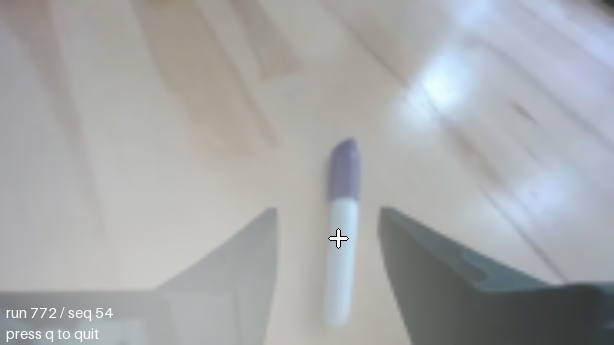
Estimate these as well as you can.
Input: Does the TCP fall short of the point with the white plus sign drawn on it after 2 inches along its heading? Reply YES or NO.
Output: NO
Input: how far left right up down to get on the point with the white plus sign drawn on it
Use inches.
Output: 0.2 inches to the right and 0.8 inches down
